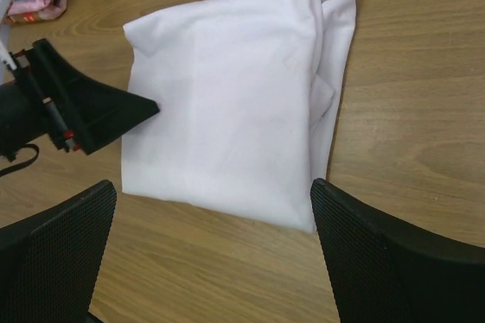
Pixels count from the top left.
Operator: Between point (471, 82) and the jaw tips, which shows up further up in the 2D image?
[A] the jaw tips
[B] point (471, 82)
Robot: [B]
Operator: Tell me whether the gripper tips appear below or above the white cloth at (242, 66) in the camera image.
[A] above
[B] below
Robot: [B]
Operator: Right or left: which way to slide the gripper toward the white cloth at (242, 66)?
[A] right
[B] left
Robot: [A]
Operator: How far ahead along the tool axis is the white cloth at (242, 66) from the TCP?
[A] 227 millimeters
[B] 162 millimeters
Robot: [B]
